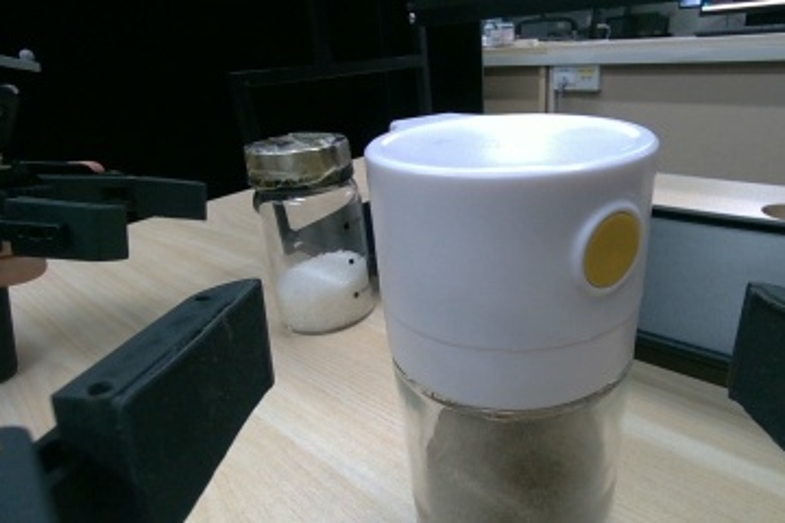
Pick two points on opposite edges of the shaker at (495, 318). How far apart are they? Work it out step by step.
True span ≈ 5.5 cm
Edges: (387, 318), (637, 318)
Span in the image = 637 - 387 = 250 px
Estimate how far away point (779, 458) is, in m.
0.19
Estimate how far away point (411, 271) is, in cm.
9.4
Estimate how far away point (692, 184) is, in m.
0.53
